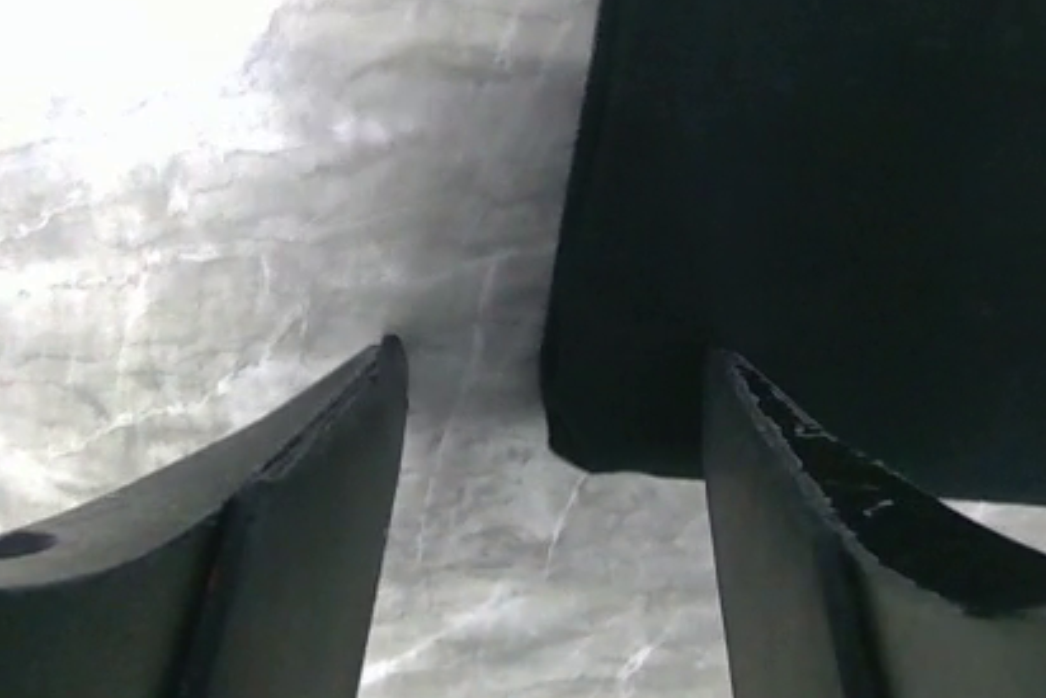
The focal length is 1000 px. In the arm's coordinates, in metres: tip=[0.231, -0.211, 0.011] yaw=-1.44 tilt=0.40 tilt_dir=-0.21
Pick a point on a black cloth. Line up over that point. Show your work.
Black cloth: at (996, 102)
Going straight down, the gripper lands at: (549, 359)
Offset right in the picture ≈ 0.060 m
Offset up in the picture ≈ 0.042 m
Picture right, in the arm's axes = (cos(yaw), sin(yaw)) = (cos(-1.44), sin(-1.44)) = (0.130, -0.991)
Picture up, in the arm's axes = (-sin(yaw), cos(yaw)) = (0.991, 0.130)
Move = offset right * picture right + offset up * picture up = 0.060 * (0.130, -0.991) + 0.042 * (0.991, 0.130) = (0.049, -0.054) m
Goal = tip + move = (0.231, -0.211) + (0.049, -0.054) = (0.280, -0.265) m
Distance to move = sqrt(0.049^2 + (-0.054)^2) = 0.073 m
Lined up before moving (within 0.02 m)? 0.073 >= 0.02, so no
